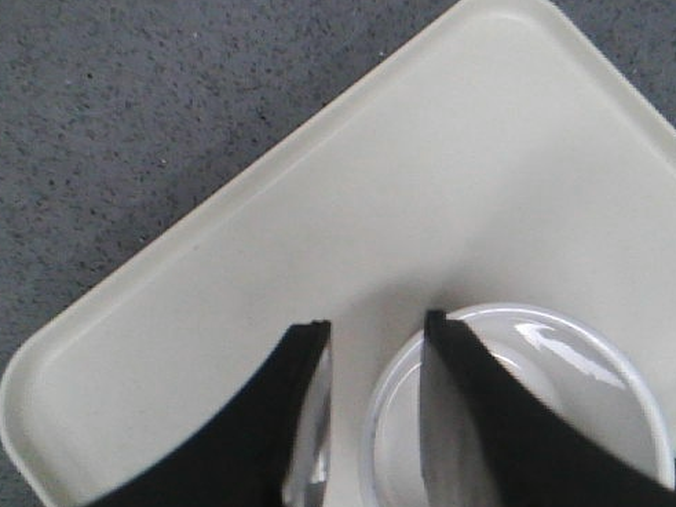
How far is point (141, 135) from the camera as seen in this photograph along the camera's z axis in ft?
1.041

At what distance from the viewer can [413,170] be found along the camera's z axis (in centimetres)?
31.0

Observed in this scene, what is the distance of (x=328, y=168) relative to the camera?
0.310m

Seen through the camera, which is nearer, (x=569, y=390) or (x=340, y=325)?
(x=569, y=390)

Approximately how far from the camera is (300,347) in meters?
0.109

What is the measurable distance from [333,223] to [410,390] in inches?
3.18

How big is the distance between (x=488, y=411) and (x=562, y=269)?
0.231 metres

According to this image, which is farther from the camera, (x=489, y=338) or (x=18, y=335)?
(x=18, y=335)

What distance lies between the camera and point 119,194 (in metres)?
0.313

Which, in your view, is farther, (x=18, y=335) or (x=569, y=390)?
(x=18, y=335)

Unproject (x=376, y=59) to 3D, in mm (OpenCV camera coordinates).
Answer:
(19, -94, 321)

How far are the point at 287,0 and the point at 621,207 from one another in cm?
18.8

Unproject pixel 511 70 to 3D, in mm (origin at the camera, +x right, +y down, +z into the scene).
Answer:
(84, -88, 317)

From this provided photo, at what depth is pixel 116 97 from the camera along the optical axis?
0.321m

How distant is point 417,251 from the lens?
0.305 meters

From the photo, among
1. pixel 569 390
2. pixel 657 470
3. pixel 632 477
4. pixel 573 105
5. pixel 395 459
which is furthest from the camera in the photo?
pixel 573 105

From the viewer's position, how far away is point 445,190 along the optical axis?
0.308 metres

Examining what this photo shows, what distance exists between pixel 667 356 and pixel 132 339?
0.762 ft

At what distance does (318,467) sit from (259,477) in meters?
0.034

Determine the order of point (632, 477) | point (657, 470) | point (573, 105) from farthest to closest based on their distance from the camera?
1. point (573, 105)
2. point (657, 470)
3. point (632, 477)

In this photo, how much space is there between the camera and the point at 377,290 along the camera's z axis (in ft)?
0.993

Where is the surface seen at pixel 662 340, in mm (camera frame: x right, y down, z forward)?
(143, 39, 295)

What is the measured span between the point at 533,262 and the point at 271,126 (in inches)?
5.38
